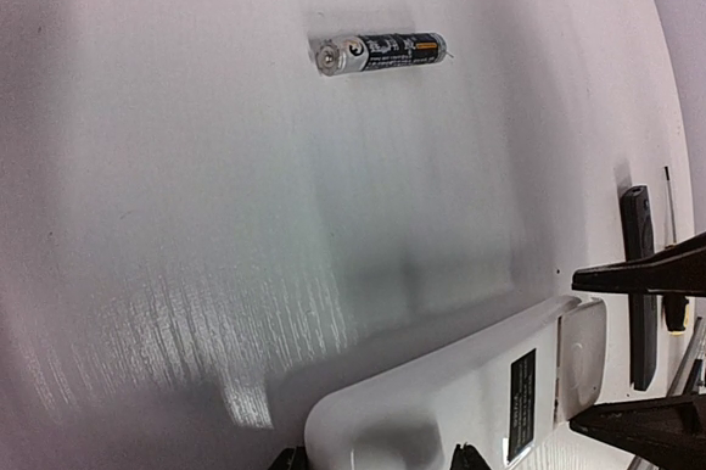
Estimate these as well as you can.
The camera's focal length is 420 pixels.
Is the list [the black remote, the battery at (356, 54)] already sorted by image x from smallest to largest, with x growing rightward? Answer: No
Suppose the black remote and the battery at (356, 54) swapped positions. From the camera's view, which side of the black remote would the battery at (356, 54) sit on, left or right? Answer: Right
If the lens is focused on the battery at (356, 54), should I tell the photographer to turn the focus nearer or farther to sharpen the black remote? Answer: Farther
